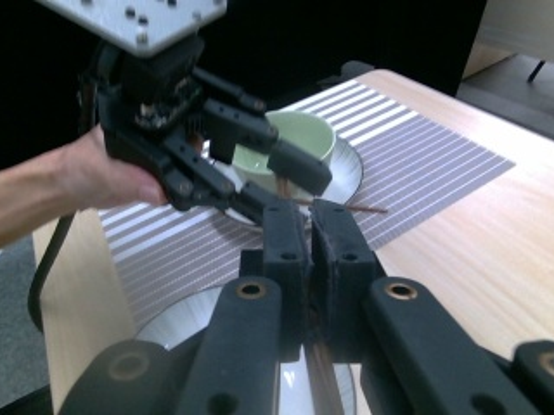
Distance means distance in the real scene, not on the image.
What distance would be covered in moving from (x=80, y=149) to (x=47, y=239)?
0.286 m

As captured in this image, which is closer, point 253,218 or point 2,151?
point 253,218

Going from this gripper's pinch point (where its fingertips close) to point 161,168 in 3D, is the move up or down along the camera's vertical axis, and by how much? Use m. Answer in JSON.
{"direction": "up", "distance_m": 0.027}

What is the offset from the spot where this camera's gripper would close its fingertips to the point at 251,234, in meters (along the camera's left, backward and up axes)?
(0.034, -0.303, -0.023)

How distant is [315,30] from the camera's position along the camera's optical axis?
5.129 ft

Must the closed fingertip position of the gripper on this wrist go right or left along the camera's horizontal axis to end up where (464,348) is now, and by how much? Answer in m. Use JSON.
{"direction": "right", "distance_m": 0.021}

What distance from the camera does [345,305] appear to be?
77mm

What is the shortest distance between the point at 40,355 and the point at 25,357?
0.048 meters

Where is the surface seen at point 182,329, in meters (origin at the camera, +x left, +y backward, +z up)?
(0.079, -0.314, -0.102)

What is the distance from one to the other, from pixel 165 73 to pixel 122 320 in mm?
258

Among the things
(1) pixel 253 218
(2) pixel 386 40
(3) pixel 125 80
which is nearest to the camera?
(3) pixel 125 80

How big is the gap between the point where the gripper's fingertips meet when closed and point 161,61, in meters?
0.136

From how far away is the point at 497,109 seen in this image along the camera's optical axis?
5.486 feet

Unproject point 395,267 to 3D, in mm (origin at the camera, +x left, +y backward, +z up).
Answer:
(-113, -362, -57)

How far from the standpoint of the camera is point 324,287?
80 mm

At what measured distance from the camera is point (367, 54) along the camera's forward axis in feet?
5.854

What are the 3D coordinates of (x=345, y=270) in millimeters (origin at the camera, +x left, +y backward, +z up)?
(-14, -75, -13)

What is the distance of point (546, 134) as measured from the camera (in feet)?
4.975

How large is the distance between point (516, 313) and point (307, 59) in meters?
1.504

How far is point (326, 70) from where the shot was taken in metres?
1.726

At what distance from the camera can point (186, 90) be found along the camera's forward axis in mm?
227

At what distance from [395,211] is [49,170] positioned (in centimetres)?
32.8

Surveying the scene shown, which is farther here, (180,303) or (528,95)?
(528,95)

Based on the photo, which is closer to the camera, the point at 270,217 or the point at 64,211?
the point at 270,217

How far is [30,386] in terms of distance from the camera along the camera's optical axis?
1003 millimetres

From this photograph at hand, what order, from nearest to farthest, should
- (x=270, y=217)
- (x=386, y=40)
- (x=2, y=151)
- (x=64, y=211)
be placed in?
(x=270, y=217), (x=64, y=211), (x=2, y=151), (x=386, y=40)

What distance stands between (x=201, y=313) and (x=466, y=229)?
0.273 m
